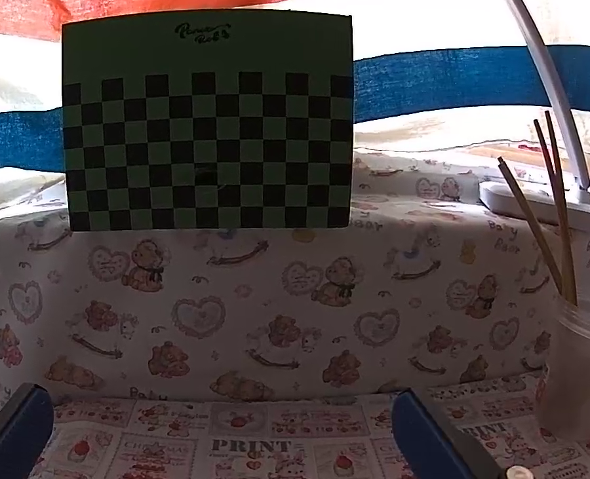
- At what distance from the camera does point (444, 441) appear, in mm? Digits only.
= 81
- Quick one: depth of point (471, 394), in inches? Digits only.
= 12.2
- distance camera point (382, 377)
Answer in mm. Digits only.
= 309
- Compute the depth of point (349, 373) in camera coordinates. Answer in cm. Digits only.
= 30.2
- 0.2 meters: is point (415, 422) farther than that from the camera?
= No
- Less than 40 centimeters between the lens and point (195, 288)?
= Yes
